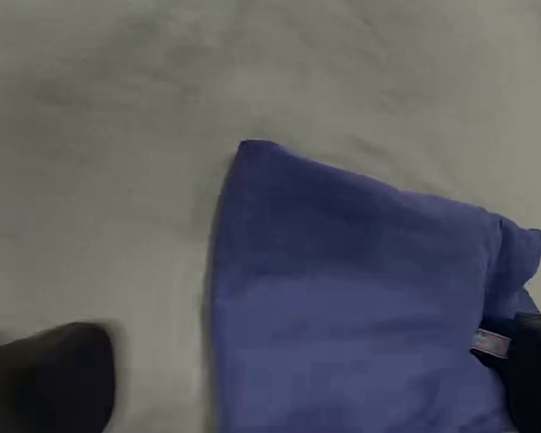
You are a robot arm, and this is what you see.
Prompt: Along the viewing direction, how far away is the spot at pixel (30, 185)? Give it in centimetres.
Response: 12.7 centimetres

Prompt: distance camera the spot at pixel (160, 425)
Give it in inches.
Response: 5.4 inches

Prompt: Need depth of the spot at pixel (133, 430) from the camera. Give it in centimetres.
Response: 13.1 centimetres

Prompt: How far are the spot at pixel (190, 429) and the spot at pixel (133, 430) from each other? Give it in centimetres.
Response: 2.7 centimetres

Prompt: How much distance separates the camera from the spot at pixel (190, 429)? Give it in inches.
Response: 5.6 inches

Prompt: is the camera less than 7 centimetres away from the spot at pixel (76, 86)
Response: no

